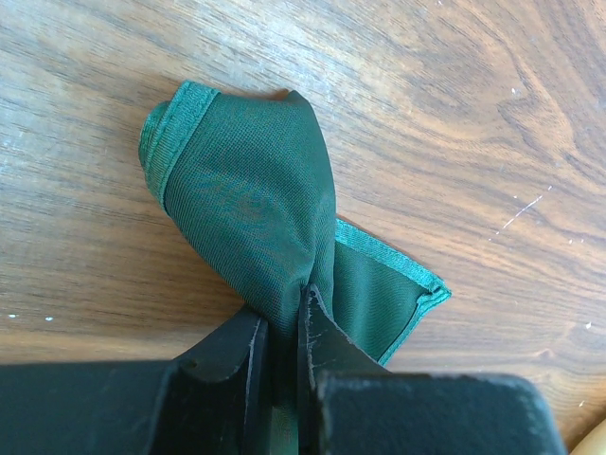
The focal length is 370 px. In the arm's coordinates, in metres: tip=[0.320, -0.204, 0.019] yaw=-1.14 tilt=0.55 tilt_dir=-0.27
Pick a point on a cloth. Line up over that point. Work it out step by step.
Cloth: pixel (237, 168)
Where the gripper would land: (282, 282)
Error right in the picture ≈ -0.018 m
Error up in the picture ≈ 0.054 m
Picture right, in the arm's axes = (cos(yaw), sin(yaw)) = (cos(-1.14), sin(-1.14)) = (0.418, -0.909)
Picture up, in the arm's axes = (-sin(yaw), cos(yaw)) = (0.909, 0.418)
Move = error right * picture right + error up * picture up = -0.018 * (0.418, -0.909) + 0.054 * (0.909, 0.418) = (0.042, 0.039) m
Target = tip + move = (0.320, -0.204) + (0.042, 0.039) = (0.362, -0.165) m
Length of the move = sqrt(0.042^2 + 0.039^2) = 0.057 m
Lined up before moving (within 0.02 m)? 0.057 >= 0.02, so no
